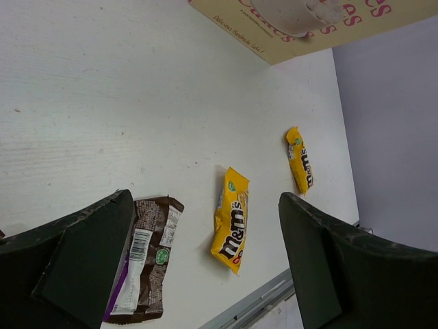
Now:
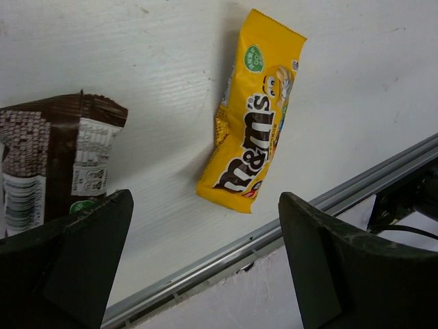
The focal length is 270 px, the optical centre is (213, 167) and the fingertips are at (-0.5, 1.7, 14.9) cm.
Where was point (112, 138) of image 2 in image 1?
[179, 216]
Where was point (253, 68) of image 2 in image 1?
[232, 190]
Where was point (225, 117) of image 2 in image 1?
[220, 214]
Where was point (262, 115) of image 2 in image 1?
[239, 211]
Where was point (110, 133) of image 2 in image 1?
[178, 213]
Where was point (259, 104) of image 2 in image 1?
[237, 206]
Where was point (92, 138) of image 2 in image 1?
[173, 214]
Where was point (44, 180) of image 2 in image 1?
[151, 233]
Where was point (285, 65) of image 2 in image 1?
[243, 191]
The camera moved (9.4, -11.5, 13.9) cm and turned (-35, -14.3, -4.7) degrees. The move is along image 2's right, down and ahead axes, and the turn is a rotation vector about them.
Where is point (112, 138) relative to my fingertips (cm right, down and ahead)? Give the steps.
Match in image 1: (179, 216)
Lens distortion: small
Corrected for the turn = (179, 216) rotated by (35, 14.3, 4.7) degrees = (252, 42)
Disparity in x = 252 - 112 = 140 px
Pixels from centre = 252 - 213 = 39 px
Depth = (focal length * move right - pixels from centre * move ahead) / disparity = (270 * 9.4 - 39 * 13.9) / 140 = (2538 - 542.1) / 140 = 1995.9 / 140 = 14.3 cm
Right of the camera = (x - centre x) * depth / focal length = (112 - 213) * 14.3 / 270 = -5.3 cm
Down from the camera = (y - centre y) * depth / focal length = (138 - 167) * 14.3 / 270 = -1.5 cm
Offset = (right, down, depth) - fingertips = (-5.3, -1.5, 14.3) - (-0.5, 1.7, 14.9) = (-4.8, -3.2, -0.6) cm
Between the fingers? no
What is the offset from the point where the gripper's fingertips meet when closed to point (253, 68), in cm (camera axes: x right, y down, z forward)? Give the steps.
Match in image 1: (232, 190)
Lens distortion: small
Corrected for the turn = (232, 190) rotated by (35, 14.3, 4.7) degrees = (319, 11)
Disparity in x = 319 - 253 = 66 px
Pixels from centre = 319 - 213 = 106 px
Depth = (focal length * move right - pixels from centre * move ahead) / disparity = (270 * 9.4 - 106 * 13.9) / 66 = (2538 - 1473.4) / 66 = 1064.6 / 66 = 16.1 cm
Right of the camera = (x - centre x) * depth / focal length = (253 - 213) * 16.1 / 270 = 2.4 cm
Down from the camera = (y - centre y) * depth / focal length = (68 - 167) * 16.1 / 270 = -5.9 cm
Offset = (right, down, depth) - fingertips = (2.4, -5.9, 16.1) - (-0.5, 1.7, 14.9) = (2.9, -7.6, 1.2) cm
Between the fingers? no
